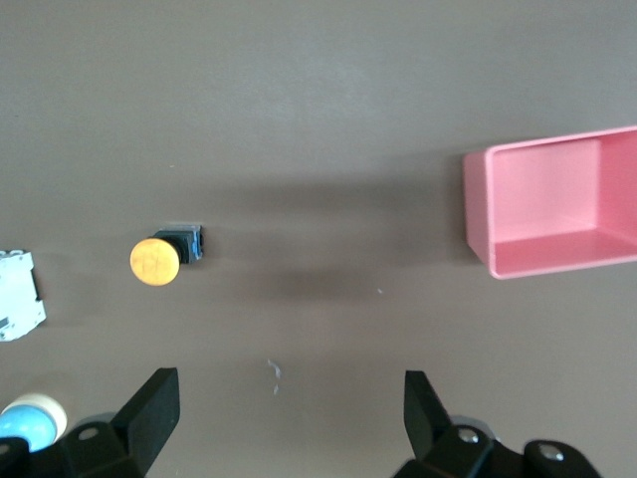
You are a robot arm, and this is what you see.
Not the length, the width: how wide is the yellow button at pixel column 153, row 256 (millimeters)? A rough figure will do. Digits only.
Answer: 37
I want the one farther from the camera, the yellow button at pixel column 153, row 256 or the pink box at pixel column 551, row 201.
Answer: pink box
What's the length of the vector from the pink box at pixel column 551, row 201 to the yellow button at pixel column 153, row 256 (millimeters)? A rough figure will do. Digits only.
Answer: 368
